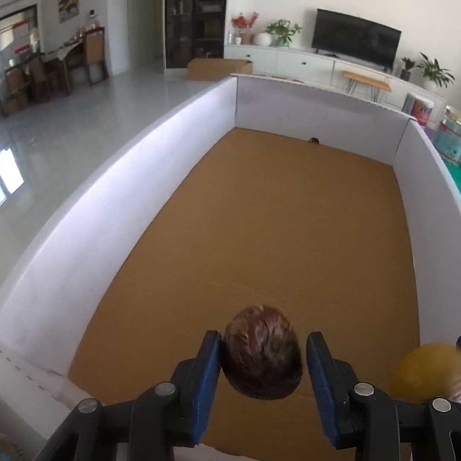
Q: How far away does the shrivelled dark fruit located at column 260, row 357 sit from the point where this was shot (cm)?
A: 9.8 centimeters
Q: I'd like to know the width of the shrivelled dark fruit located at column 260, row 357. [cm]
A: 3.2 centimeters
